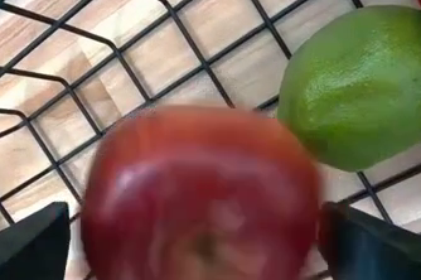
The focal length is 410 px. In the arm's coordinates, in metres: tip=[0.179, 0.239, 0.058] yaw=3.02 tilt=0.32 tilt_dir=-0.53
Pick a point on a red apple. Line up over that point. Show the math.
Red apple: pixel (202, 220)
Going straight down, the gripper lands at: (197, 218)
Gap right in the image: about 0.004 m
Gap up in the image: about 0.007 m
Image right, in the arm's axes = (cos(yaw), sin(yaw)) = (cos(3.02), sin(3.02)) = (-0.993, 0.121)
Image up, in the arm's axes = (-sin(yaw), cos(yaw)) = (-0.121, -0.993)
Move = gap right * image right + gap up * image up = 0.004 * (-0.993, 0.121) + 0.007 * (-0.121, -0.993) = (-0.005, -0.006) m
Target = tip + move = (0.179, 0.239) + (-0.005, -0.006) = (0.174, 0.233) m
Distance to move = sqrt((-0.005)^2 + (-0.006)^2) = 0.008 m
Lined up to begin with (within 0.02 m)? 0.008 < 0.02, so yes
